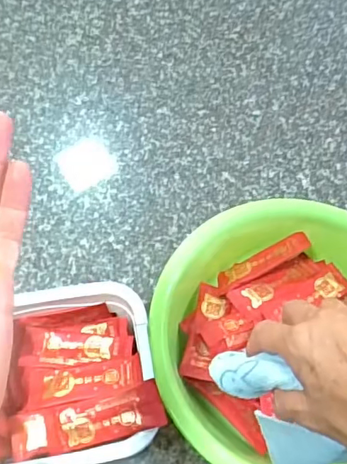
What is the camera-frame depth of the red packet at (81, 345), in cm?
62.3
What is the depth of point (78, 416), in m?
0.543
